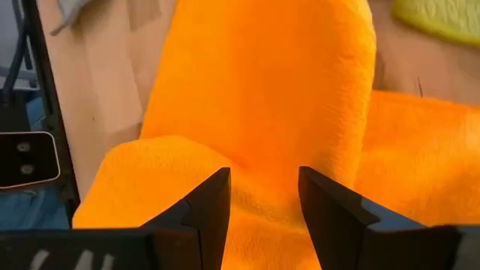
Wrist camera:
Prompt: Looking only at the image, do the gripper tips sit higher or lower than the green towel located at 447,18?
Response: In the image, the gripper tips appear lower than the green towel located at 447,18.

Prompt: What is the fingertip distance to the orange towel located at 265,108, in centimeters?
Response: roughly 4.2 cm

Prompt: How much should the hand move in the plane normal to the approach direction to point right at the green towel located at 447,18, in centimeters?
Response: Move 8.3 cm to the right and 6.7 cm up to align with the green towel located at 447,18.

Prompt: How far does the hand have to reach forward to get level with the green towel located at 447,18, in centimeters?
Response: 2.8 cm forward.

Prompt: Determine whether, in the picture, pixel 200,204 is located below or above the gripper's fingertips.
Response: In the picture, pixel 200,204 is below the gripper's fingertips.

